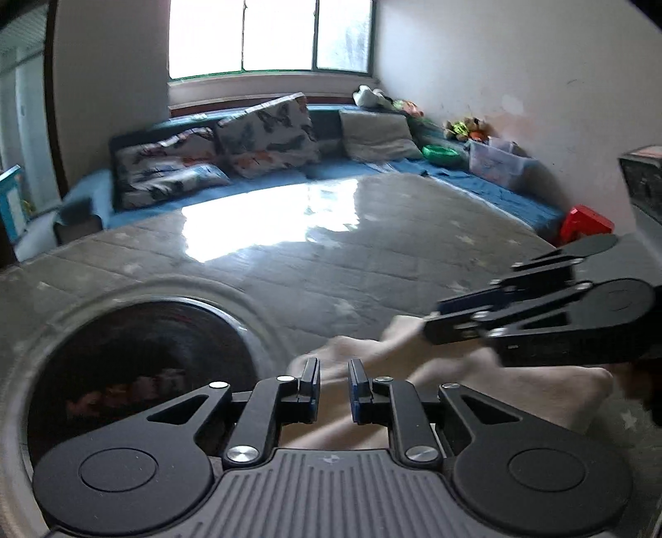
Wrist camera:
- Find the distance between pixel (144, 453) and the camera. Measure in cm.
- 5.2 cm
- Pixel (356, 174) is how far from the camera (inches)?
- 68.8 in
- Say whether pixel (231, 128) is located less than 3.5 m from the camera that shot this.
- Yes
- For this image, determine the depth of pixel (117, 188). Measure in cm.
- 132.4 cm
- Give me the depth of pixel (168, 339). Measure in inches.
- 9.3 in
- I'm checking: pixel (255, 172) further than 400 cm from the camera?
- No
